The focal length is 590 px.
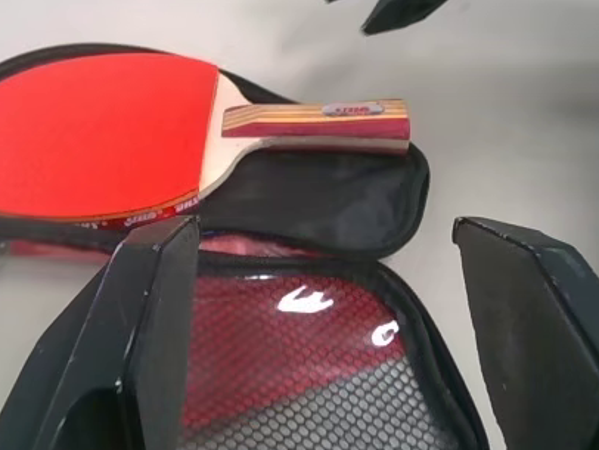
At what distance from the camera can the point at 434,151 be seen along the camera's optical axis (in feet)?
1.042

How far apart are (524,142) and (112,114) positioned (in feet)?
0.747

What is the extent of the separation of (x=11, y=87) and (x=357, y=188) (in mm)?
215

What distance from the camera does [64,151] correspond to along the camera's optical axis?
0.966 ft

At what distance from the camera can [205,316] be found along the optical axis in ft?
0.754

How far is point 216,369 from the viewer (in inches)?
8.52

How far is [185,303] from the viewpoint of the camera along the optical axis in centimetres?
8.7

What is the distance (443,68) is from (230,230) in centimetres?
20.2

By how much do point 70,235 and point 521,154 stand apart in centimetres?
23.2

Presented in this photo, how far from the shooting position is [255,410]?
208 millimetres

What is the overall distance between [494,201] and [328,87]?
0.129 m

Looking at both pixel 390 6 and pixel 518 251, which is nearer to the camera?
pixel 518 251

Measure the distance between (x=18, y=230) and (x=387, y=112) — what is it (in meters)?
0.181

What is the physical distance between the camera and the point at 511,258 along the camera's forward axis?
85 mm

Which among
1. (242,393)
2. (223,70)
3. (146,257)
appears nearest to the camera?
(146,257)

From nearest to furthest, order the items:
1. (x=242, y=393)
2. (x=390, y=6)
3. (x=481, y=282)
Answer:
1. (x=481, y=282)
2. (x=242, y=393)
3. (x=390, y=6)

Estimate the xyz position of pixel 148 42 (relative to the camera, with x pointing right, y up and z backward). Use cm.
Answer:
(-10.7, 12.9, -40.3)

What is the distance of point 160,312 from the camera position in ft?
0.234

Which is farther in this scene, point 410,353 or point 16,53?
point 16,53

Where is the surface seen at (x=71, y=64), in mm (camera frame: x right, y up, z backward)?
(-142, 101, -356)

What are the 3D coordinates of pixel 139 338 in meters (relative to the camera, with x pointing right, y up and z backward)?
(-0.018, -0.013, -0.066)

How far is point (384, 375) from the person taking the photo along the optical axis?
0.220 m

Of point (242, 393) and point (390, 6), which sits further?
point (390, 6)
